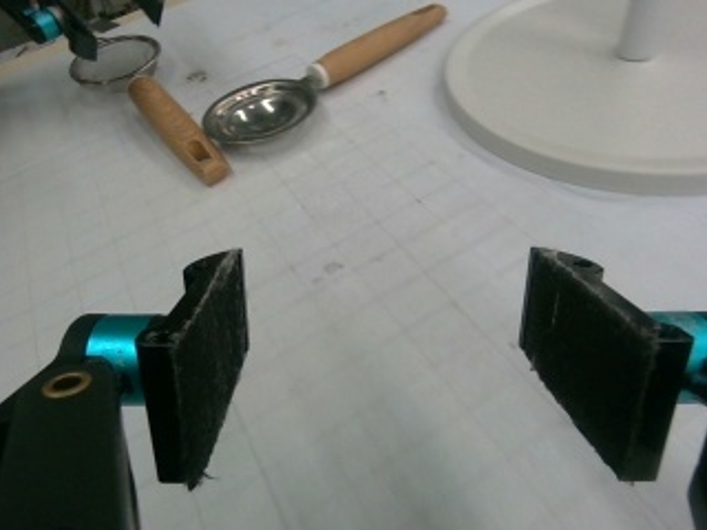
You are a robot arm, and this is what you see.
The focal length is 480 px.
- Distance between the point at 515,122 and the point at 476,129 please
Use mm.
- 20 millimetres.
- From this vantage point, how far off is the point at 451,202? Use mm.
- 233 millimetres.
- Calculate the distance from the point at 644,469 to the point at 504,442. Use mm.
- 87 millimetres.
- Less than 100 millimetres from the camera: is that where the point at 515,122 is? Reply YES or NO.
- NO.
